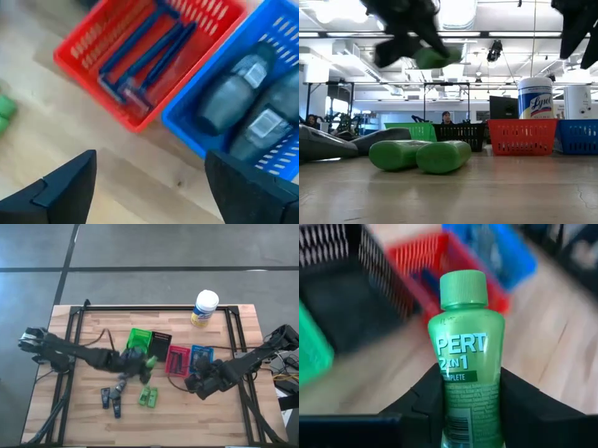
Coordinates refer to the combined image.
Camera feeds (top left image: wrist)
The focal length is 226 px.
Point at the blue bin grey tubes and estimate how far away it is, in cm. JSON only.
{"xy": [260, 104], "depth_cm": 21.1}
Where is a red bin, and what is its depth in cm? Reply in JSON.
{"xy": [142, 62], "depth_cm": 24.5}
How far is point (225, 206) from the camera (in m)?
0.097
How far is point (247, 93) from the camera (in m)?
0.206
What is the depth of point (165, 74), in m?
0.253
